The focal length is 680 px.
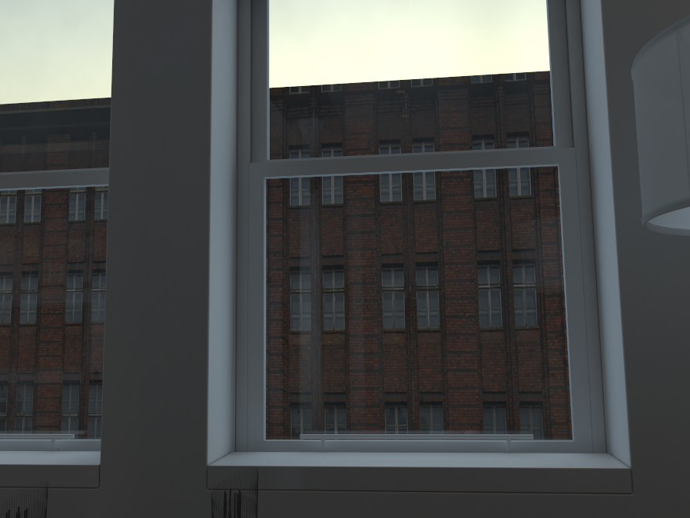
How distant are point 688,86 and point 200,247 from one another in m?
1.72

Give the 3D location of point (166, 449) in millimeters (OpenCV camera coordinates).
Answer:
(-633, 677, 2441)

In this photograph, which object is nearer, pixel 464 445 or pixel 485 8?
pixel 464 445

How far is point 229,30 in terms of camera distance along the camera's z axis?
2.81m

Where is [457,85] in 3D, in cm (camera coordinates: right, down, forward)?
(47, -72, 281)

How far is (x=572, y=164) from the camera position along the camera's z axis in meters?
2.67

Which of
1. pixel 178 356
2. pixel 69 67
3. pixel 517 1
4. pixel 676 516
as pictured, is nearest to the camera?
pixel 676 516

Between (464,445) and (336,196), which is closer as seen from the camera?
(464,445)

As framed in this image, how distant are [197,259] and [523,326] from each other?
4.16 feet

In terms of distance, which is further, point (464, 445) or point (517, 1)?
point (517, 1)

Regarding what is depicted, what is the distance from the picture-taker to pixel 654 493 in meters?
2.20

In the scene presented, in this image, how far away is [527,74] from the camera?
2778 mm

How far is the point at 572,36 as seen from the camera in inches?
107

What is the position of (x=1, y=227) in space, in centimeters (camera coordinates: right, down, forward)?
(-149, -14, 299)

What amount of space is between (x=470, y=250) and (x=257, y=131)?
103 cm

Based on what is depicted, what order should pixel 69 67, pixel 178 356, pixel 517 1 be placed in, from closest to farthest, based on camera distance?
pixel 178 356 → pixel 517 1 → pixel 69 67

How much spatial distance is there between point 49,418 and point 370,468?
1420 mm

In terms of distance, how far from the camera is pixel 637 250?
7.50 ft

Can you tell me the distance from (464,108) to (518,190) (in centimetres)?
41

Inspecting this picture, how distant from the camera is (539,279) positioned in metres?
2.65

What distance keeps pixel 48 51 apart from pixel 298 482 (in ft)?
7.22

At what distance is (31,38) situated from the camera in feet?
10.2

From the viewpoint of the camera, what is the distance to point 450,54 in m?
2.83
